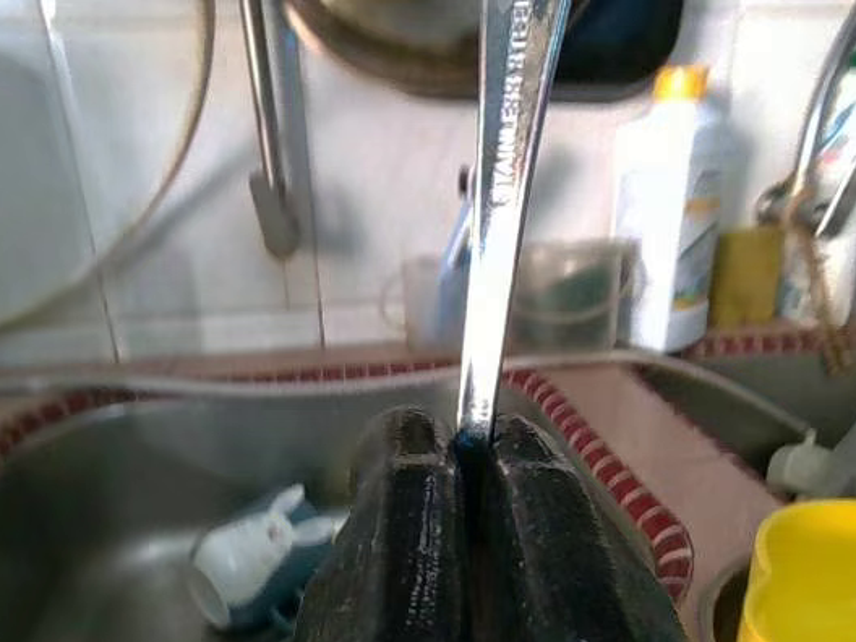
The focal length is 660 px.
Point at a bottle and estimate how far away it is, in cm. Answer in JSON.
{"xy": [670, 153], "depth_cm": 50.2}
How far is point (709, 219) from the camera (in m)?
0.529
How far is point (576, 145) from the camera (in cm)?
57.7
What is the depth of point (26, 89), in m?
0.503
